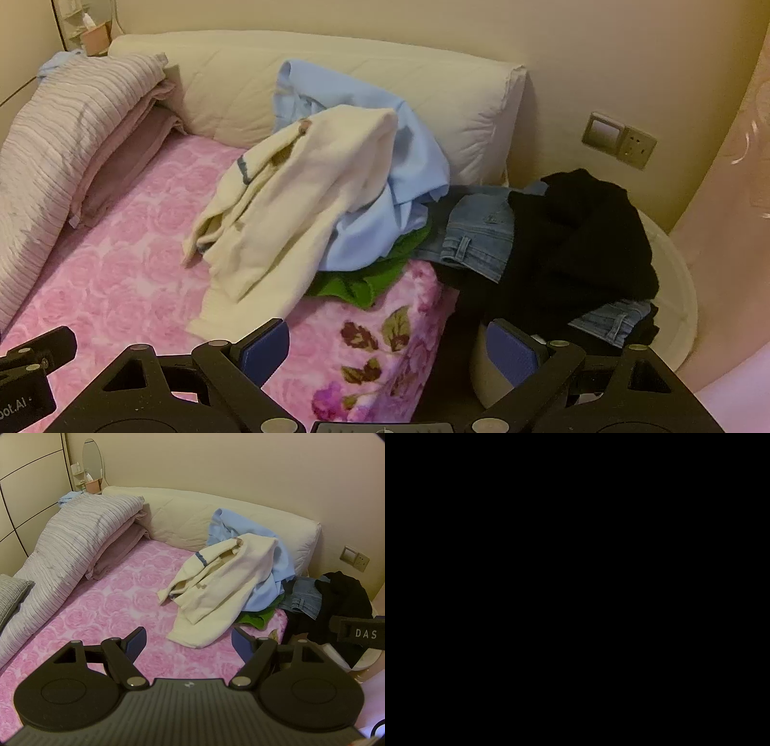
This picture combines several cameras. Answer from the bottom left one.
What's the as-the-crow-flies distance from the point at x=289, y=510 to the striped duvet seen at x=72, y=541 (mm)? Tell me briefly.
I get 1103mm.
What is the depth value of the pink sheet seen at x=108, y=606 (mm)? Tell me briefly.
The camera is 750mm from the pink sheet seen at x=108, y=606.
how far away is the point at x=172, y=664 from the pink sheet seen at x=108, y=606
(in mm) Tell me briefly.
I get 404mm.
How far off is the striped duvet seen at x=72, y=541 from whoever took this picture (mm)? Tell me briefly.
The depth is 771mm.
